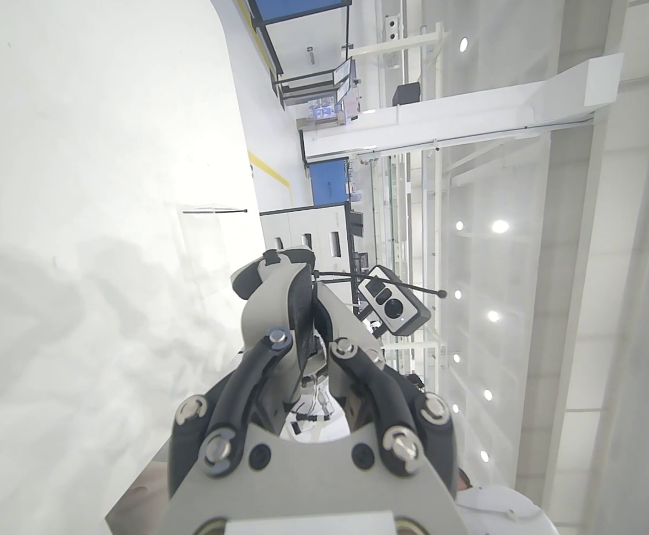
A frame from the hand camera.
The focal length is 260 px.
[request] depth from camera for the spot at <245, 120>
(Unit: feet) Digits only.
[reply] 6.4
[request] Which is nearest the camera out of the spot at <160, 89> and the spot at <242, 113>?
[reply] spot at <160, 89>
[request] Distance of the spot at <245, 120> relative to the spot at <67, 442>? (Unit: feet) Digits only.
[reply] 7.4
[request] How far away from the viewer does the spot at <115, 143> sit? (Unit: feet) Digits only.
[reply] 0.7
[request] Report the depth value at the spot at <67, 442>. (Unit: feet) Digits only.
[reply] 0.4
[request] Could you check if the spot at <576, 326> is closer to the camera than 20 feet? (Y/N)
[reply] Y.
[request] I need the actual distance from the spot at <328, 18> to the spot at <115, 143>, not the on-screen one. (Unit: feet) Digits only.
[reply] 10.3
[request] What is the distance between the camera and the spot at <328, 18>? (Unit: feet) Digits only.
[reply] 7.9
